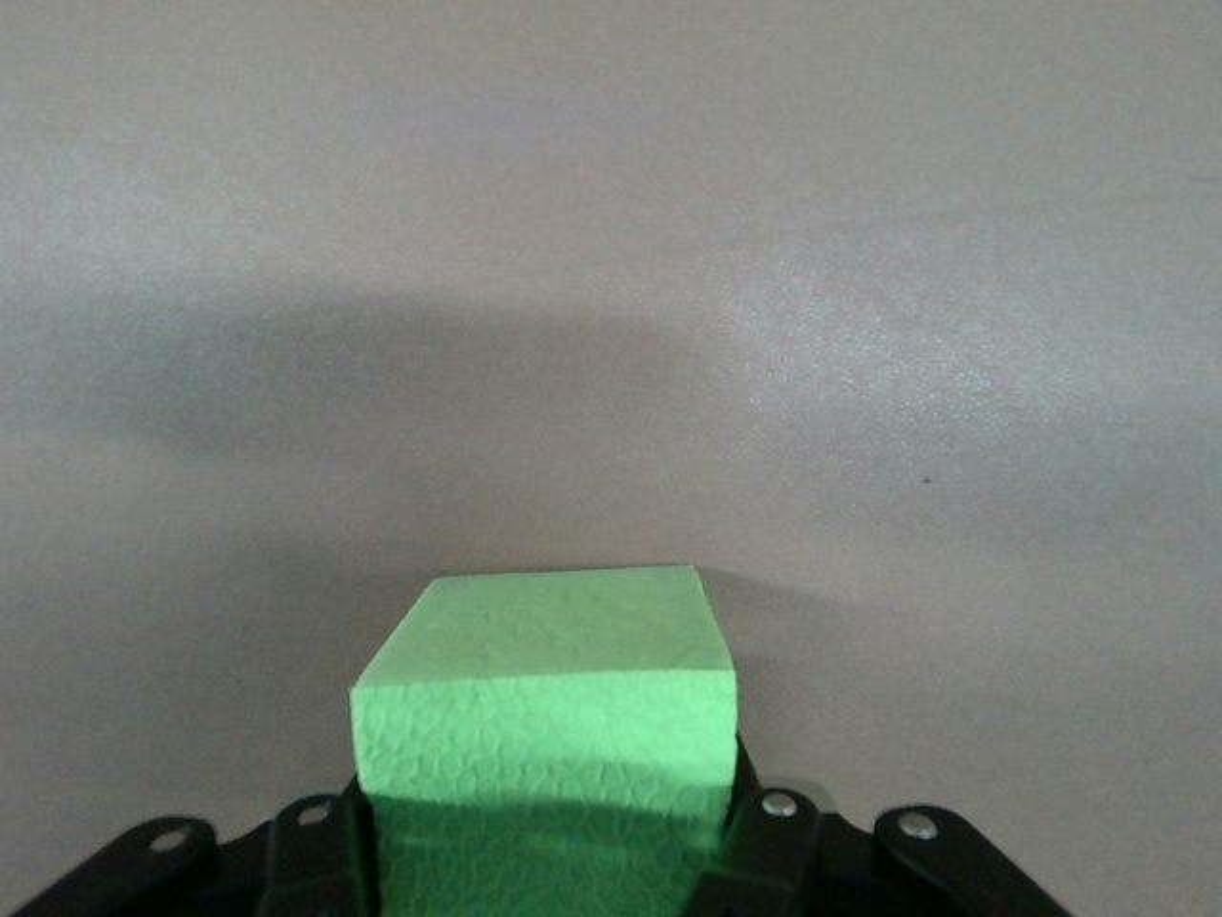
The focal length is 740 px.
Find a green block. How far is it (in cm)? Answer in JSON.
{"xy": [545, 717], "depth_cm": 11.1}
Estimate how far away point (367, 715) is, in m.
0.111
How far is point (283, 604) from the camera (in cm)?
17.7
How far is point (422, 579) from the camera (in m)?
0.175
